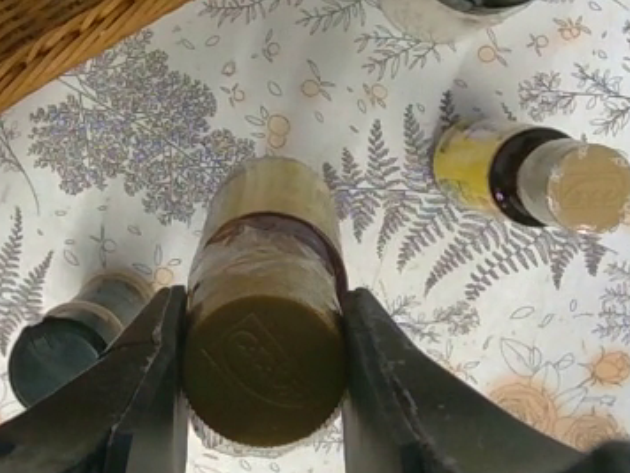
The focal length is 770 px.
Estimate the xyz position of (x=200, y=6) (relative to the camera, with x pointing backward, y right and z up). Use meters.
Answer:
(-0.369, -0.057, 0.113)

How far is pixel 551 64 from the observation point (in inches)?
15.01

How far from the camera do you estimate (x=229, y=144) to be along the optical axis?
0.380 meters

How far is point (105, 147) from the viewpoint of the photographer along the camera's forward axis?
14.86 inches

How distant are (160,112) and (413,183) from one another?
0.131m

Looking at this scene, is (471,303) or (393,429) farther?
(471,303)

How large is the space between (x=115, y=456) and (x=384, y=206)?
32.4 cm

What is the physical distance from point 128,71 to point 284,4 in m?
0.084

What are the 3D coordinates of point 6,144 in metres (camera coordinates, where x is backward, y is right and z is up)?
(-0.375, -0.156, 0.046)

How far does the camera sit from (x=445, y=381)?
9.5cm

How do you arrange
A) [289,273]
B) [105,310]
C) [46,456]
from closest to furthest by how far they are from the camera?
[46,456], [289,273], [105,310]

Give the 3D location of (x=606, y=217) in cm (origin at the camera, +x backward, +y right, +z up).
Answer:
(-23.8, 8.8, 0.6)

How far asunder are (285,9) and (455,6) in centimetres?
11.6

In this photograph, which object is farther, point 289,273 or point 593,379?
point 593,379

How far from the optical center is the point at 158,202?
15.07 inches

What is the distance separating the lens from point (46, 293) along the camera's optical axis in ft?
1.272

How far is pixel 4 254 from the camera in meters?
0.383

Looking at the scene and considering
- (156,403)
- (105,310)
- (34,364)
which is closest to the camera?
(156,403)

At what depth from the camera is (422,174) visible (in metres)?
0.387

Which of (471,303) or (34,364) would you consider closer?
(34,364)

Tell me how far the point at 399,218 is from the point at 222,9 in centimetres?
13.6

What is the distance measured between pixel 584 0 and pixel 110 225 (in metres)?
0.260

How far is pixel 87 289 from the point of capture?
0.372 meters
